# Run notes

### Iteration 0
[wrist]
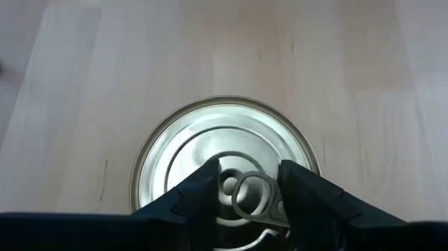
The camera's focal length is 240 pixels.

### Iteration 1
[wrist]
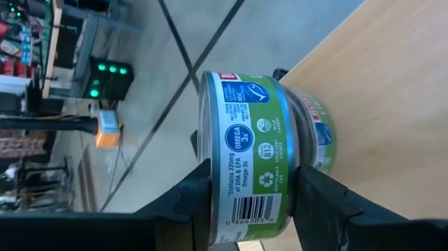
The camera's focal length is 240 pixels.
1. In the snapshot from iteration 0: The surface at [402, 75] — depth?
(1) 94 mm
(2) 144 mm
(2)
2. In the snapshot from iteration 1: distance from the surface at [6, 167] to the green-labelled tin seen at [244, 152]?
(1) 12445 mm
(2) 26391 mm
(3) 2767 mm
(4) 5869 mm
(4)
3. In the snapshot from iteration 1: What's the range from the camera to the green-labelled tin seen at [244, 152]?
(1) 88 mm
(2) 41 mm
(1)
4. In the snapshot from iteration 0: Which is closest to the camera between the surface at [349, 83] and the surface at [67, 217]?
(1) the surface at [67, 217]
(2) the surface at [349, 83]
(1)
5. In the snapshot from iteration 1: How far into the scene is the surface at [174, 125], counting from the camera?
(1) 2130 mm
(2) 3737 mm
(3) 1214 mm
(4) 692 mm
(1)
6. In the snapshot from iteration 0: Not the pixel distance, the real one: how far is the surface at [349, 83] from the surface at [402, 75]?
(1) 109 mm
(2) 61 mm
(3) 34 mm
(3)
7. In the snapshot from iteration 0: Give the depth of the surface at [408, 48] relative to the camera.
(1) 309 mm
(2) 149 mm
(2)
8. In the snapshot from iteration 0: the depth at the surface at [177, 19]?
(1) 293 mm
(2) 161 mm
(2)
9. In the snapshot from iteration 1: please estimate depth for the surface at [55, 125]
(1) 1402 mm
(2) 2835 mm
(2)
